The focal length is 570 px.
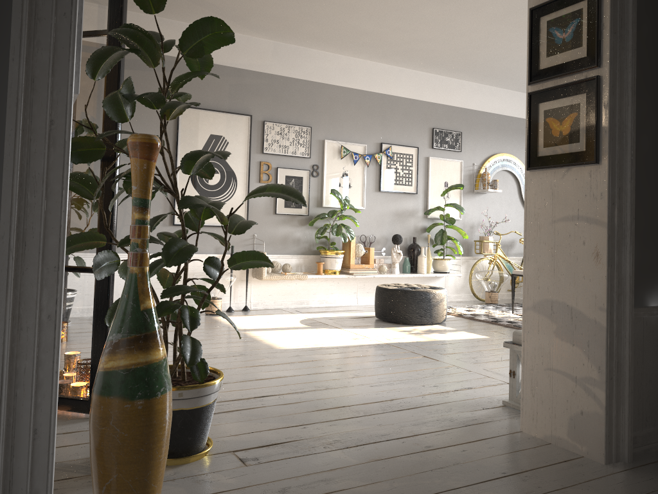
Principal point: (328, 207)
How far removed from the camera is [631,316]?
226cm

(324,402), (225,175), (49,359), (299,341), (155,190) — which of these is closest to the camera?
(49,359)

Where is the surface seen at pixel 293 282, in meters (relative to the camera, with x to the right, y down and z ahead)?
(-0.41, 0.85, 6.46)

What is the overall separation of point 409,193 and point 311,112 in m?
1.66

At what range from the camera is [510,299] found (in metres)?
8.06

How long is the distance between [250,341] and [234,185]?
7.14ft

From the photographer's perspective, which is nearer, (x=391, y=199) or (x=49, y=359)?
(x=49, y=359)

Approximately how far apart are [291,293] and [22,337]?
526 centimetres

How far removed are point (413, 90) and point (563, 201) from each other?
16.9 feet

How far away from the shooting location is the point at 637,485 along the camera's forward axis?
2.03m

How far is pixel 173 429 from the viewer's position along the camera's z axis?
2074mm

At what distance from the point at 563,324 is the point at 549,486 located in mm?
667

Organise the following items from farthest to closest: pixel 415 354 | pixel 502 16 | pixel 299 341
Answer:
pixel 502 16 → pixel 299 341 → pixel 415 354

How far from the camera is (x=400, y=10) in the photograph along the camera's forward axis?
17.8ft

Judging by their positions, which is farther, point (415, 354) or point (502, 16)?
point (502, 16)

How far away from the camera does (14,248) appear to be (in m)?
1.22

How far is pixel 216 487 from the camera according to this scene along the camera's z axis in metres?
1.91

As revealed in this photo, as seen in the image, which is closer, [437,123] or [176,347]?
[176,347]

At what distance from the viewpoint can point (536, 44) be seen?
258cm

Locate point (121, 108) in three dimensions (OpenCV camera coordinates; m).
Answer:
(-0.75, -0.36, 2.04)

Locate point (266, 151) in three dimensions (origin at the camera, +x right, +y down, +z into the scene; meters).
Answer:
(-0.70, -0.63, 6.32)

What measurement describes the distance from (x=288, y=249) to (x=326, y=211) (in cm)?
66

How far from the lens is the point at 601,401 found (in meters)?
2.23
